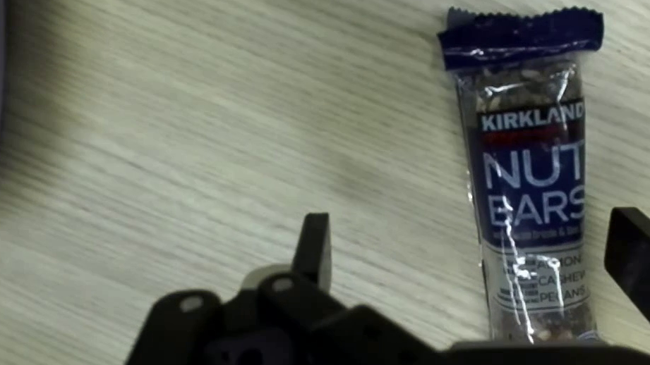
Say which is nearer to the lens: the wood-grain table at pixel (197, 101) or the Kirkland nut bar at pixel (529, 172).
=> The Kirkland nut bar
Say the depth of the spot at pixel (1, 177).
=> Approx. 19.2 cm
How far does the camera sit from the spot at pixel (512, 273)?
=> Approx. 16.3 cm
From where this photo was taken, how far away is the spot at pixel (291, 246)?
=> Approx. 18.7 cm
Nearer to camera: the spot at pixel (485, 273), or the spot at pixel (487, 351)?
=> The spot at pixel (487, 351)
What's the depth to the spot at pixel (634, 65)?
=> Approx. 15.2 cm
